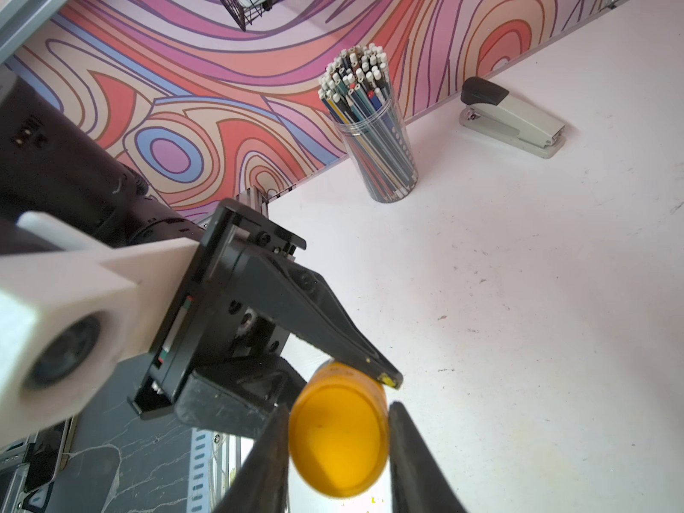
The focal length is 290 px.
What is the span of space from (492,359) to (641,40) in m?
0.467

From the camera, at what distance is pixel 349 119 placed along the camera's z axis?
34.2cm

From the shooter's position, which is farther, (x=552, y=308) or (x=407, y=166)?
(x=407, y=166)

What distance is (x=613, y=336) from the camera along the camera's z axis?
276mm

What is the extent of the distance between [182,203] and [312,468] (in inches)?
26.13

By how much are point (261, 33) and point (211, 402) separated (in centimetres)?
49.6

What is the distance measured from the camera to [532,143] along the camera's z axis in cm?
38.6

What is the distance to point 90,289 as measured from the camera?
69mm

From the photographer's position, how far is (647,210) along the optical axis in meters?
0.309

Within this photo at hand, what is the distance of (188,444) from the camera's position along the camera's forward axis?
418 millimetres

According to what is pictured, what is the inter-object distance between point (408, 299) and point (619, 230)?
237 mm

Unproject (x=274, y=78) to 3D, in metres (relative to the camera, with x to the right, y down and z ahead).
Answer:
(-0.115, -0.281, 0.487)

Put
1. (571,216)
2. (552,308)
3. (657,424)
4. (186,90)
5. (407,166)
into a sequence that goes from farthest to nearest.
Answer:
(186,90)
(407,166)
(571,216)
(552,308)
(657,424)

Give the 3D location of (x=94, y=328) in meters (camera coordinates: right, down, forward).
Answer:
(-0.063, 0.017, 0.073)

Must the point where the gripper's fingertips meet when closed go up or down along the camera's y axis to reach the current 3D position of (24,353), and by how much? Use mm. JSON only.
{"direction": "up", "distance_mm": 32}

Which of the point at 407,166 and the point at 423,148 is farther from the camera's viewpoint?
the point at 423,148

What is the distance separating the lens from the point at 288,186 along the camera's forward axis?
2.154 ft

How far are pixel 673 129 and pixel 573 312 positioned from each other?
0.242m

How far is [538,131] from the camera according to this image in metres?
0.367

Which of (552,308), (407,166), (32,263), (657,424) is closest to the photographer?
(32,263)

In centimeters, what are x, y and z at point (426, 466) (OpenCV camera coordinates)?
(2.0, 4.6, 6.8)

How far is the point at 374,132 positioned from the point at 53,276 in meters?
0.344

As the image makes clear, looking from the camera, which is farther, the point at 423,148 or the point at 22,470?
the point at 22,470

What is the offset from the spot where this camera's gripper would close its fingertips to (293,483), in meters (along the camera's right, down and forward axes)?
(-0.058, 0.198, 0.243)

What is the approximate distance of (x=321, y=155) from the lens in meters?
0.611

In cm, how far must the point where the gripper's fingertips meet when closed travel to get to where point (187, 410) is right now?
7.3

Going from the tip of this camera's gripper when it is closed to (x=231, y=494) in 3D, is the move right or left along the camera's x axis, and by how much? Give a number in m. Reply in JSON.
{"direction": "left", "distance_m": 0.024}
